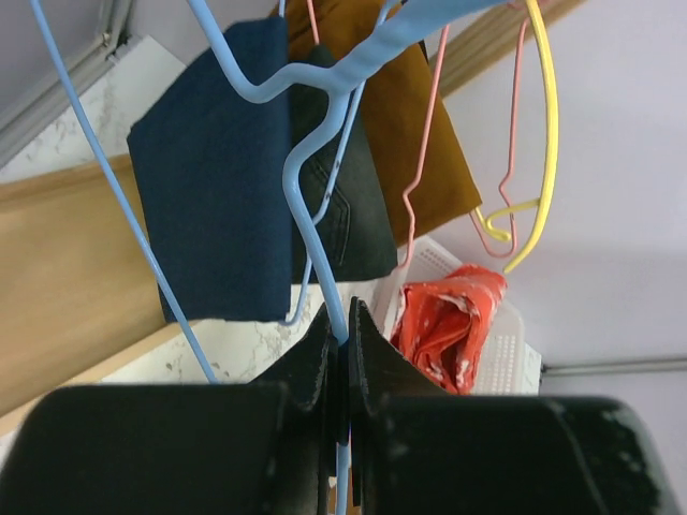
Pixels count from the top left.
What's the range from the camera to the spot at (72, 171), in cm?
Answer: ~49.5 centimetres.
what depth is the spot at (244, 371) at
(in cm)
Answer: ~61.1 centimetres.
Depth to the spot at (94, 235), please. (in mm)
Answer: ~534 millimetres.
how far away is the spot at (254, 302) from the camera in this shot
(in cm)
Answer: ~32.0 centimetres.
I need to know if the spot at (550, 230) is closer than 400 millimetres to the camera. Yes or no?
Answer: No.
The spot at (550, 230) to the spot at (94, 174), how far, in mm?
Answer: ~698 millimetres.
